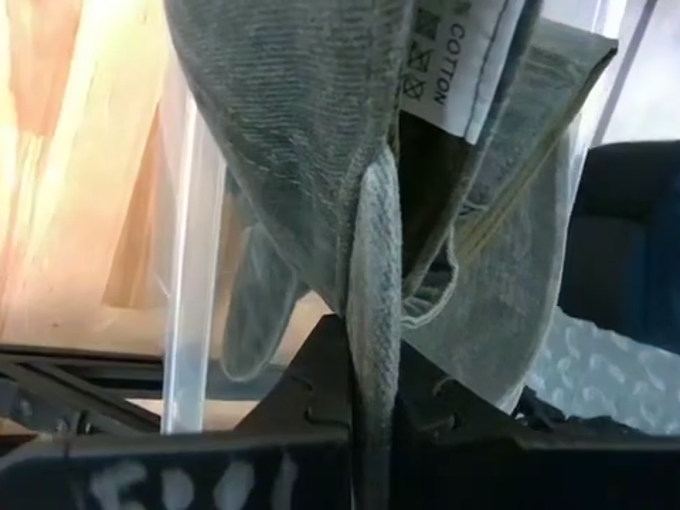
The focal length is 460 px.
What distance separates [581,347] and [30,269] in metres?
1.945

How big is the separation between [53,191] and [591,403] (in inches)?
78.38

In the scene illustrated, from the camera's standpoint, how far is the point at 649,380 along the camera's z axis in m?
1.631

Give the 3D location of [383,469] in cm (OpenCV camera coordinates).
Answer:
(0.7, 3.5, 7.4)

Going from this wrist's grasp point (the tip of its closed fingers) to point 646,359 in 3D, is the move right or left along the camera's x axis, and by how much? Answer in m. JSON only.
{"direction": "right", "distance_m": 1.062}

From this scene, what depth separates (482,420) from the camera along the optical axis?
0.063 m

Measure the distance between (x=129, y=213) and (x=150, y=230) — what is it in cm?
1.6

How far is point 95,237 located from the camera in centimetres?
25.7

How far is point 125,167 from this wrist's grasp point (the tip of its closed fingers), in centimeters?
20.7

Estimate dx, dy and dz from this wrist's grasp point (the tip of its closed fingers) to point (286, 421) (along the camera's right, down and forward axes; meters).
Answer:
(-0.012, 0.002, -0.049)

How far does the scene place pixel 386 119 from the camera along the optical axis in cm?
7.7

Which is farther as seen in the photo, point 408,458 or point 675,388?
point 675,388

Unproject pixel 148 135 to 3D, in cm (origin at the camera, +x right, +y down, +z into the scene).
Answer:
(-11.1, -6.9, 25.8)

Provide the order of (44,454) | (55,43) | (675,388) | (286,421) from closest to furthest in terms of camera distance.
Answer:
(44,454) < (286,421) < (55,43) < (675,388)

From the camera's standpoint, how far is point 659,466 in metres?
0.038

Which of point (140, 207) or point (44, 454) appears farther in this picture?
point (140, 207)

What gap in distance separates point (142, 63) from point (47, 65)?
0.047m

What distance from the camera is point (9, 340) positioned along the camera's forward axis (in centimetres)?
24.4

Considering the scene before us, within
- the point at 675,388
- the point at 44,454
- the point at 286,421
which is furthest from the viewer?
the point at 675,388

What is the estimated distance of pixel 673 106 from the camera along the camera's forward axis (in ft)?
5.421

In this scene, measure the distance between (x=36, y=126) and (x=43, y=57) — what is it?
0.113ft

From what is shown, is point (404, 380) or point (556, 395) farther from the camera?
point (556, 395)

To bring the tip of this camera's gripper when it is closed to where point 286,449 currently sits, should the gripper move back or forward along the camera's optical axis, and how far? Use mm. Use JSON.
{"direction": "back", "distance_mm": 74}

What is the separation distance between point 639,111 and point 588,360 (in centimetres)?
90.9

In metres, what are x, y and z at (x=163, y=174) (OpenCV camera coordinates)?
(-0.106, -0.048, 0.269)

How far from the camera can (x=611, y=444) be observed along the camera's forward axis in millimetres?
37

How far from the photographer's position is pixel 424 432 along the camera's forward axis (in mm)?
61
